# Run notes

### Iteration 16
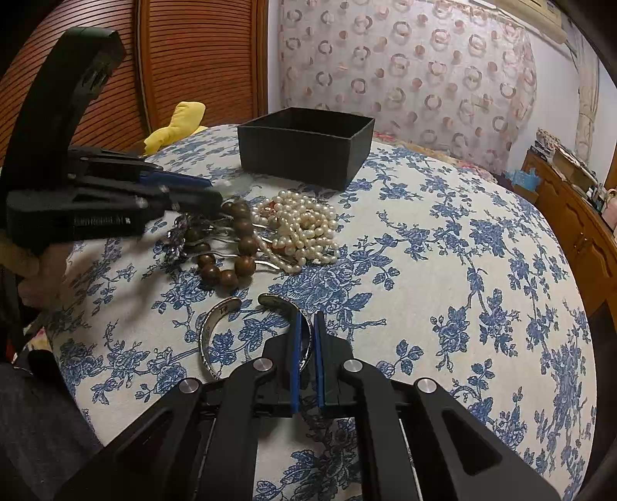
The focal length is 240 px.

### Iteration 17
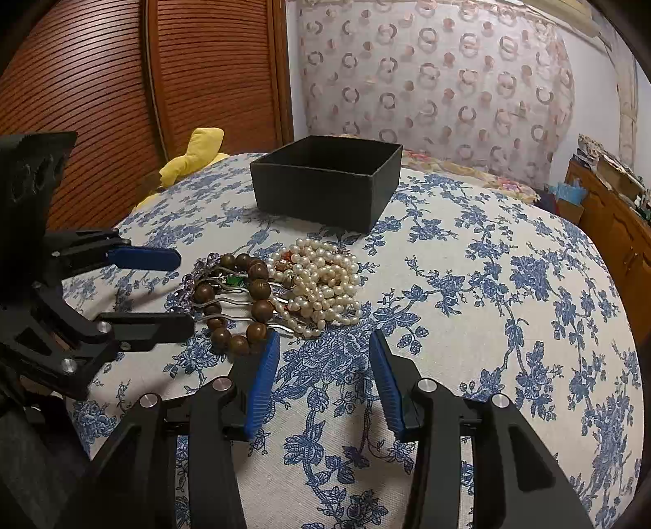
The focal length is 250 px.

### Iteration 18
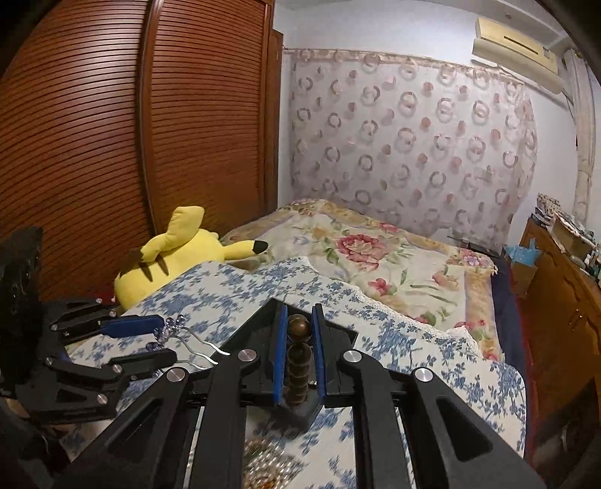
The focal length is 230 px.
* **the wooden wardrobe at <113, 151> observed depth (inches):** 21.8
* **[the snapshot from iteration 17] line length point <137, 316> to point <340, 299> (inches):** 4.6
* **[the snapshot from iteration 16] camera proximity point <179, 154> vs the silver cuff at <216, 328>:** silver cuff at <216, 328>
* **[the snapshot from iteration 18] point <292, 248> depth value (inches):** 40.9
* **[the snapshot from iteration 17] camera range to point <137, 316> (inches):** 3.8
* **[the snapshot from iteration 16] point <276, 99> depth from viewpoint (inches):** 76.6
